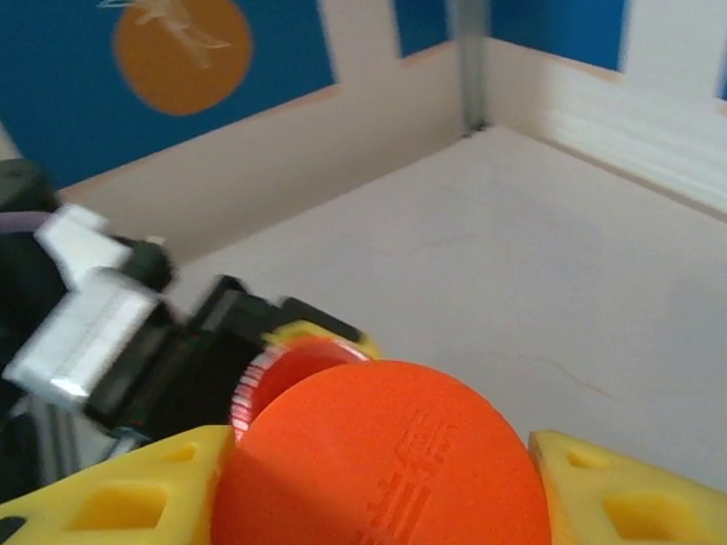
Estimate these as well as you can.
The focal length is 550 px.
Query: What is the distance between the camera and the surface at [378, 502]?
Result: Approximately 7.7 cm.
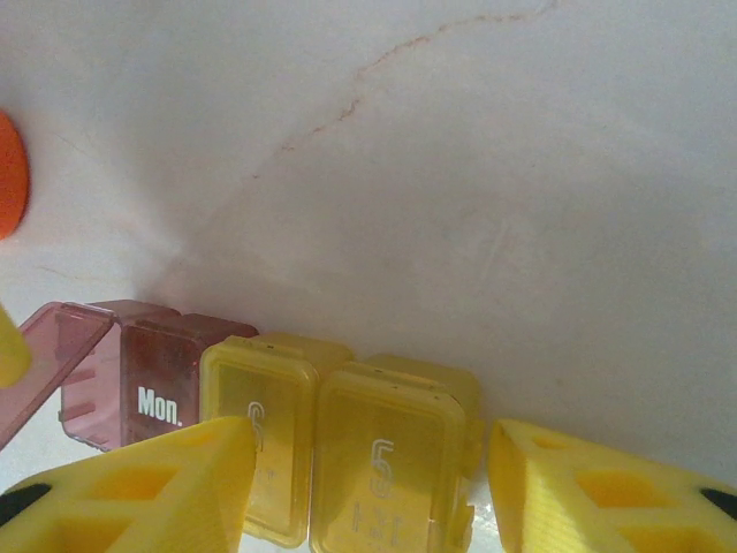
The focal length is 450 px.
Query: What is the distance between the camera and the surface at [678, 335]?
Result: Approximately 7.9 cm.
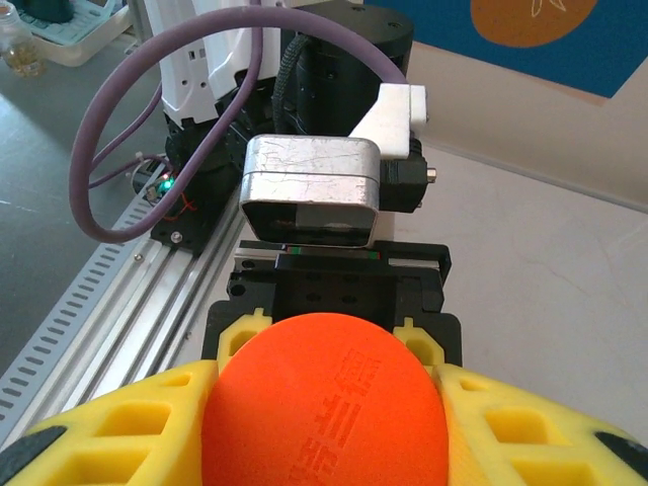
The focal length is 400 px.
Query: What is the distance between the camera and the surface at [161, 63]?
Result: Approximately 38.0 cm.
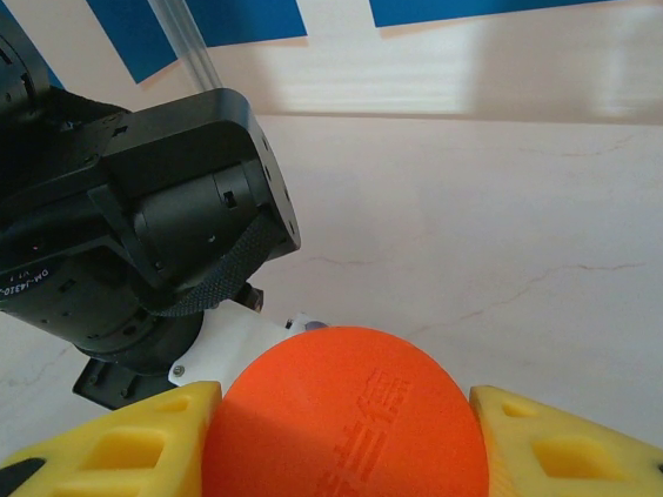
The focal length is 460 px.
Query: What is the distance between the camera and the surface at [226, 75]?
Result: Approximately 87.3 cm.
